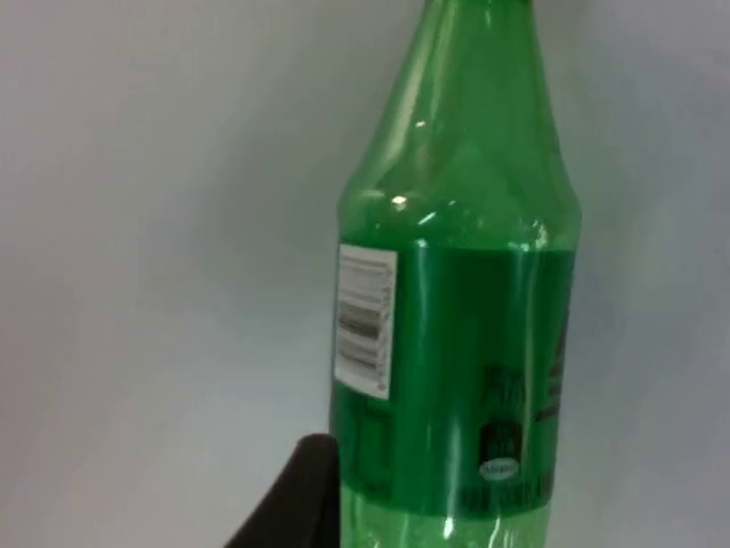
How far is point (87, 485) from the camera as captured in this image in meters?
0.225

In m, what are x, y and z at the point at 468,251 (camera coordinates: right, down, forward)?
(0.024, -0.010, 0.157)

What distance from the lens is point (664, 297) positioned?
21.9 centimetres

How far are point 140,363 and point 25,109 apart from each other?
84 millimetres

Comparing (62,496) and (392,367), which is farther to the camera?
(62,496)

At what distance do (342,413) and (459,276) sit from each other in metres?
0.048

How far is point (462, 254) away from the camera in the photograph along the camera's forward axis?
0.515ft

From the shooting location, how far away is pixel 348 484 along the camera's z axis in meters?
0.176

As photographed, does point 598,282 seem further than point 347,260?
Yes

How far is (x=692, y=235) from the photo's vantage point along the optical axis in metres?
0.217

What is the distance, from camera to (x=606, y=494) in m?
0.227

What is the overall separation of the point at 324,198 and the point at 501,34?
70 mm

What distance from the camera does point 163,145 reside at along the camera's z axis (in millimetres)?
213

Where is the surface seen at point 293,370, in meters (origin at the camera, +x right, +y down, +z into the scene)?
(-0.022, 0.024, 0.221)

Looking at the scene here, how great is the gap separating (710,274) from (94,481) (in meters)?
0.205

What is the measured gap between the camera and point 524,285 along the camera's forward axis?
15.9 centimetres
